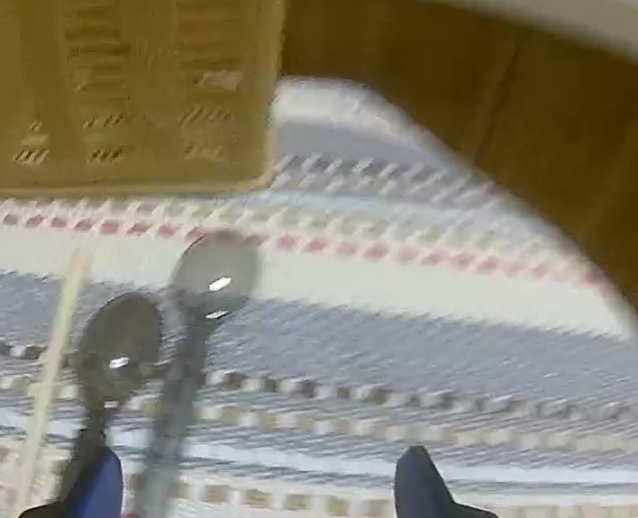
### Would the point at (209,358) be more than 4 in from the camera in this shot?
Yes

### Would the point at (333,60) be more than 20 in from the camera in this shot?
No

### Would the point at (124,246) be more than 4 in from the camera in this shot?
Yes

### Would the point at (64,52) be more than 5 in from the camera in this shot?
Yes

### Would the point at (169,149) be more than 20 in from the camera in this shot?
No

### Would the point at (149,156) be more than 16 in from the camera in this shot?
No

